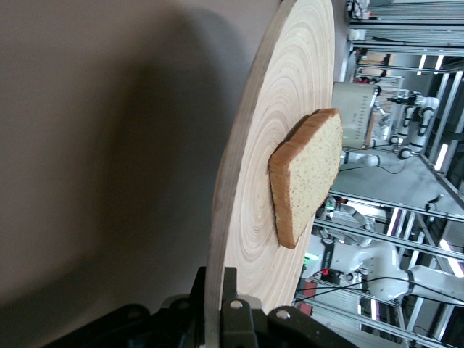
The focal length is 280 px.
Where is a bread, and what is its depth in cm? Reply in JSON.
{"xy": [303, 163], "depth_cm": 24.3}
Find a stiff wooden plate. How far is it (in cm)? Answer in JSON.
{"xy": [291, 79], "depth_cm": 18.7}
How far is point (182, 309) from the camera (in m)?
0.114
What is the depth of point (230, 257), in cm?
17.5
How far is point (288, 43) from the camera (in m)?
0.166
